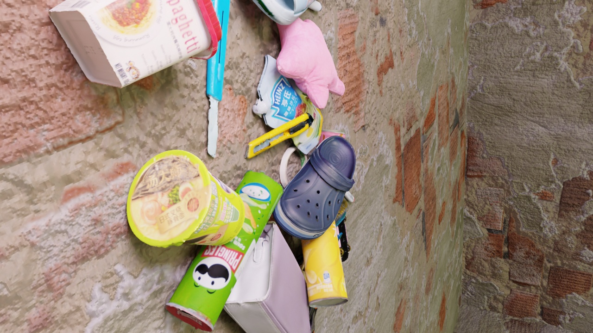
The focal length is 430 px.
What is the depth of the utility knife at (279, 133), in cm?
71.7
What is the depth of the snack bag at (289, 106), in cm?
75.6
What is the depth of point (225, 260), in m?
0.580
